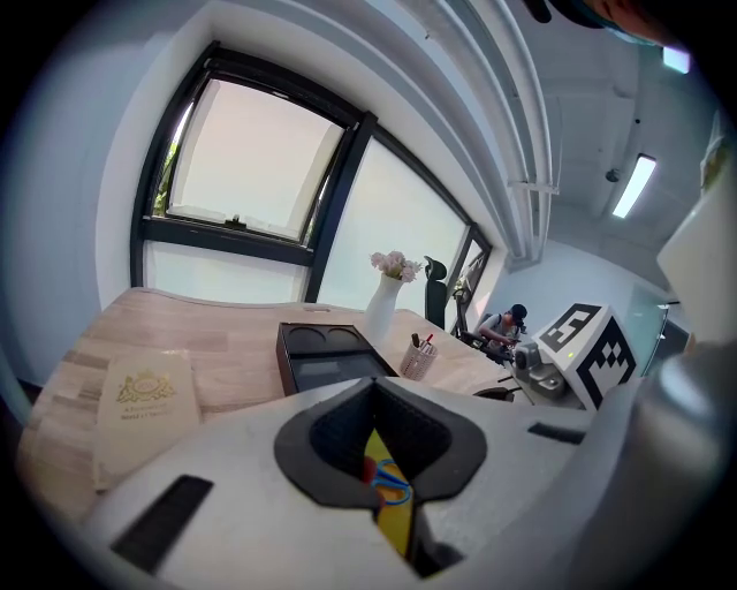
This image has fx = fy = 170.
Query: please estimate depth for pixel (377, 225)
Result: roughly 115.2 cm
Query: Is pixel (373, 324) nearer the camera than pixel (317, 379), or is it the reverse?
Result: pixel (317, 379)
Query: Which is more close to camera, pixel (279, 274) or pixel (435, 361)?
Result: pixel (435, 361)
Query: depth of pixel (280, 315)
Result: roughly 54.1 cm
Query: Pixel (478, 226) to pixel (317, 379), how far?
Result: roughly 236.1 cm
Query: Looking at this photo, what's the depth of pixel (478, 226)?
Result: roughly 187.5 cm
